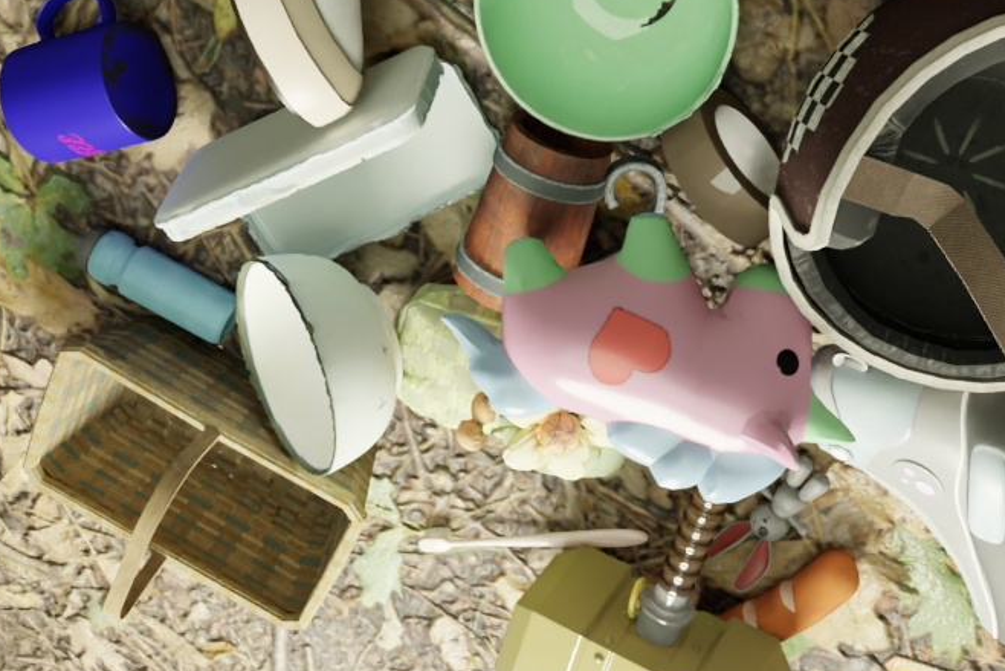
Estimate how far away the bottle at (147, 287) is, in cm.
102.5
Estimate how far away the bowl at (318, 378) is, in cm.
95.1
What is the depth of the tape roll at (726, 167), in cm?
82.4
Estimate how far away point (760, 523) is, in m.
0.972
